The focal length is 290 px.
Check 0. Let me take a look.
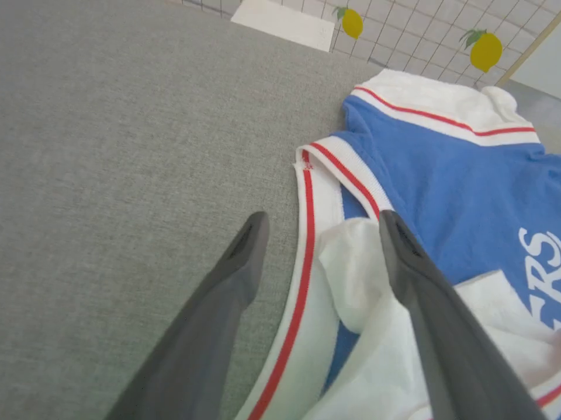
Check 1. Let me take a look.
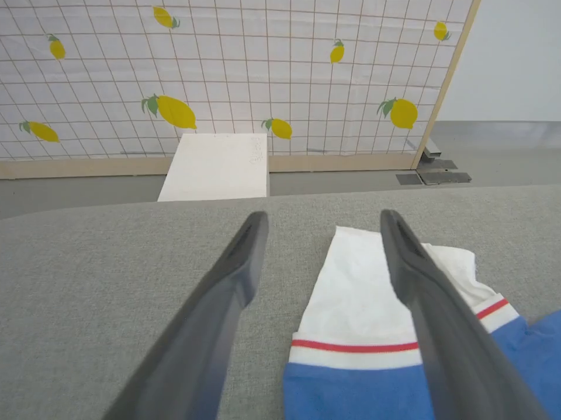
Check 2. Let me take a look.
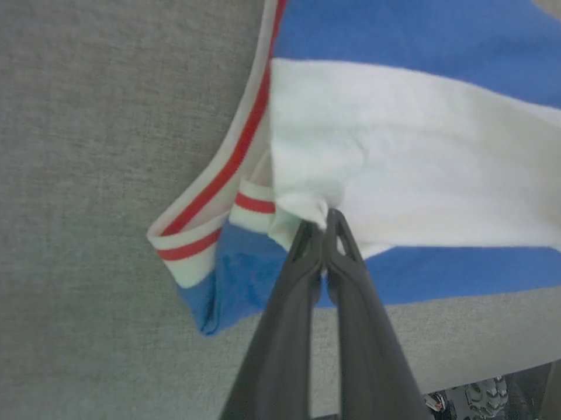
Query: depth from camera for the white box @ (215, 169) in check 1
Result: 686 mm
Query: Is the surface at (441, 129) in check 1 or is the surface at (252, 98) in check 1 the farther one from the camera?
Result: the surface at (441, 129) in check 1
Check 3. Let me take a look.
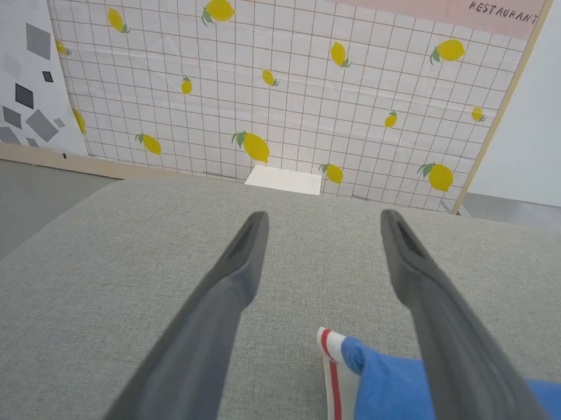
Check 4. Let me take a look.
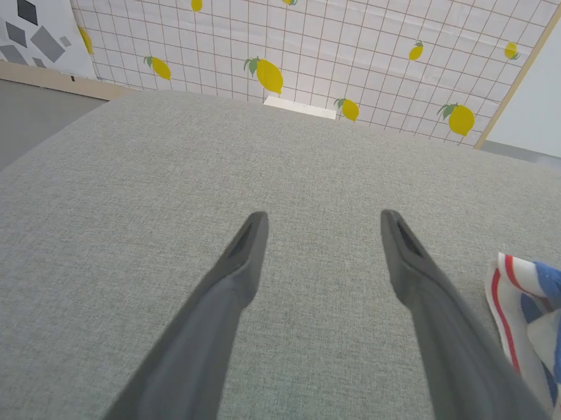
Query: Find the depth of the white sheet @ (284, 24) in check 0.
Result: 634 mm
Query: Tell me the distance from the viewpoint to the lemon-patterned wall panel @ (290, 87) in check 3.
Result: 783 mm
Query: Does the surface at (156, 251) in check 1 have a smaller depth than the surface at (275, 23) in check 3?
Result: yes
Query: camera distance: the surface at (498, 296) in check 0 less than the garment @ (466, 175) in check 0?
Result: yes
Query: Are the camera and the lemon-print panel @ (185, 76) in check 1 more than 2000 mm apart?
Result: no
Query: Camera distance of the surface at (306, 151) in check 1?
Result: 826 mm
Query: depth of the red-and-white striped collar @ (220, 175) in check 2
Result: 113 mm
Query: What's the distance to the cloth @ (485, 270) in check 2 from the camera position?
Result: 163 mm
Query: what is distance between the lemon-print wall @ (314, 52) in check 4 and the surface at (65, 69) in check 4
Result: 850 mm
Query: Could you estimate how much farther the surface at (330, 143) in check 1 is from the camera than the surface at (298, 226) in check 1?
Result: 532 mm
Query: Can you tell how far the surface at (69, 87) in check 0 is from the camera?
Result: 185 mm
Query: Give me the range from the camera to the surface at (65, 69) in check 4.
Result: 992 mm
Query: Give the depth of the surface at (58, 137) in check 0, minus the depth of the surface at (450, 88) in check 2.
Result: 44 mm
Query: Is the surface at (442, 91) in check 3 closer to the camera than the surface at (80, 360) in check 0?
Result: no
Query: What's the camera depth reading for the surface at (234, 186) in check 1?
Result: 641 mm
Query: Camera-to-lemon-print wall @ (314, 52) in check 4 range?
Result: 765 mm
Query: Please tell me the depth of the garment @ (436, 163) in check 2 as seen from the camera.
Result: 130 mm
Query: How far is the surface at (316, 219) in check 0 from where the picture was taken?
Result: 157 mm
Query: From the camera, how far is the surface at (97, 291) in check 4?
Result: 185 mm
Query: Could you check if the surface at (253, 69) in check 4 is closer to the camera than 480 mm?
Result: no
